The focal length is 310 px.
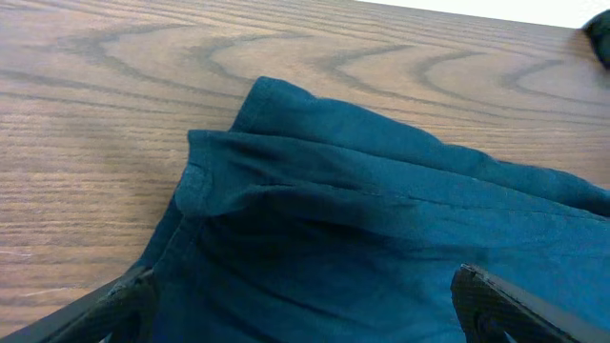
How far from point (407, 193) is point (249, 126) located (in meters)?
0.126

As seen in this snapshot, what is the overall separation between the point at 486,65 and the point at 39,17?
1.370 ft

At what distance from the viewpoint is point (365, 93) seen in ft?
0.914

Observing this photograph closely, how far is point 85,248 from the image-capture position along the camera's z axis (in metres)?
0.179

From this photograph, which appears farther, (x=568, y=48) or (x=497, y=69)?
(x=568, y=48)

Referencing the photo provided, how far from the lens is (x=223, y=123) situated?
235 millimetres

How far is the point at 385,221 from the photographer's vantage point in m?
0.213

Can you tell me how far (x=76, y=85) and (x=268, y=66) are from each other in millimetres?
146

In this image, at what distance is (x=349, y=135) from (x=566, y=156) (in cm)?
22.3

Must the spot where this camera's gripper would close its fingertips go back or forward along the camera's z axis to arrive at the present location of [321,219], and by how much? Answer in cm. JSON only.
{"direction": "forward", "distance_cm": 11.0}

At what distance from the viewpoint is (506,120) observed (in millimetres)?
300

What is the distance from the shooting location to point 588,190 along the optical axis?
0.842 feet

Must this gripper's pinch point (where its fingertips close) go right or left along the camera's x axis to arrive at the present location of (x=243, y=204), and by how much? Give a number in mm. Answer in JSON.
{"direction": "left", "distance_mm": 40}

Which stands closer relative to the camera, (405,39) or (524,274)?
(524,274)

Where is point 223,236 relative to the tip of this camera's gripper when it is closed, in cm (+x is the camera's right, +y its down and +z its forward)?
(-5.1, 0.6, 9.7)

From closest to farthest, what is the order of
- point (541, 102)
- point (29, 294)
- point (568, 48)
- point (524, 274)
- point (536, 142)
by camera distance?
point (29, 294) → point (524, 274) → point (536, 142) → point (541, 102) → point (568, 48)

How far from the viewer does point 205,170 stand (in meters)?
0.204

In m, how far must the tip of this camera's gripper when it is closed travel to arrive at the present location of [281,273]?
0.102

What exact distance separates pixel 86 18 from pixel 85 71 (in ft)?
0.193

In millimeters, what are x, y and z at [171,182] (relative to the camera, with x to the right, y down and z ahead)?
(-91, 7, 207)

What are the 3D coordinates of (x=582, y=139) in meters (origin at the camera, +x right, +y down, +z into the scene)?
(0.278, -0.033, 0.309)

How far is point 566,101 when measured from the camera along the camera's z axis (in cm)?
33.2

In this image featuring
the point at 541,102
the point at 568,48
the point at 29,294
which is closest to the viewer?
the point at 29,294

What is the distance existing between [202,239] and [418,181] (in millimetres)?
155

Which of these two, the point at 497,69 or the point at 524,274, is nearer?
the point at 524,274

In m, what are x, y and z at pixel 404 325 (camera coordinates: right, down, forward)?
(0.061, 0.096, 0.193)

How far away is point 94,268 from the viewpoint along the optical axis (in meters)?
0.175
